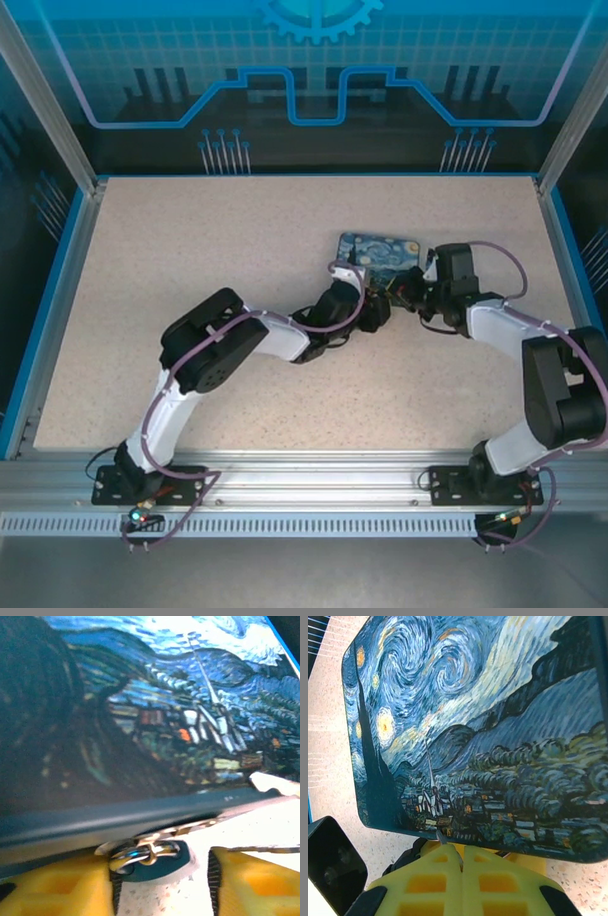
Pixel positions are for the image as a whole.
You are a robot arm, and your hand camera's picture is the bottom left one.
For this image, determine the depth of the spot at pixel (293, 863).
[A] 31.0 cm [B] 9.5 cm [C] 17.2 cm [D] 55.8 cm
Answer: C
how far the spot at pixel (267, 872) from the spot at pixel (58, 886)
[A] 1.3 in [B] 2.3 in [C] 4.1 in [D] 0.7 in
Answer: B
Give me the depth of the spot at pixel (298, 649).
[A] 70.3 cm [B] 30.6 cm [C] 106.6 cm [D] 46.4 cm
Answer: D
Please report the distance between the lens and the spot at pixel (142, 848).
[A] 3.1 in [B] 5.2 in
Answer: A
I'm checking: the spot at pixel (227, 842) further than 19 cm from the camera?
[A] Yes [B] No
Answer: B
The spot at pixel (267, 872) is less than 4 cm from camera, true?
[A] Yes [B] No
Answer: B
